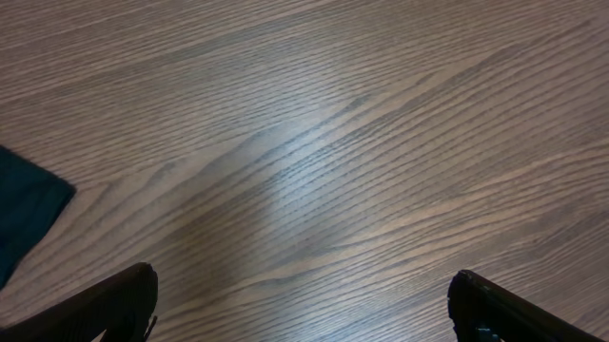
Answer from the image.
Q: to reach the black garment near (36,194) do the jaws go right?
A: No.
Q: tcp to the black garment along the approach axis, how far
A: The black garment: 14.3 cm.
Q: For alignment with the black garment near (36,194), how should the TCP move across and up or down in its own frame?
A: It's 21.8 cm left and 5.3 cm down.
